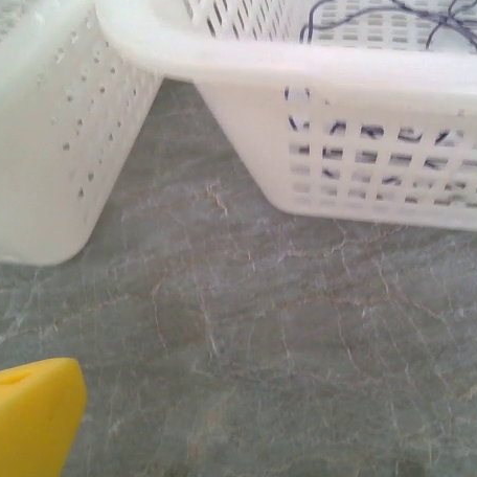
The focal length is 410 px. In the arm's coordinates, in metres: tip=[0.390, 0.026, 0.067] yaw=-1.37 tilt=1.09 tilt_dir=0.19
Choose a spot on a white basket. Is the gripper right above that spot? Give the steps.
White basket: at (51, 108)
Spot straight below the gripper: (289, 428)
Error right in the picture ≈ -0.067 m
Error up in the picture ≈ 0.070 m
Picture right, in the arm's axes = (cos(yaw), sin(yaw)) = (cos(-1.37), sin(-1.37)) = (0.199, -0.980)
Picture up, in the arm's axes = (-sin(yaw), cos(yaw)) = (0.980, 0.199)
Move = error right * picture right + error up * picture up = -0.067 * (0.199, -0.980) + 0.070 * (0.980, 0.199) = (0.055, 0.080) m
Goal = tip + move = (0.390, 0.026) + (0.055, 0.080) = (0.445, 0.106) m
Length of the move = sqrt(0.055^2 + 0.080^2) = 0.097 m
Lined up (within 0.02 m)? 0.097 >= 0.02, so no
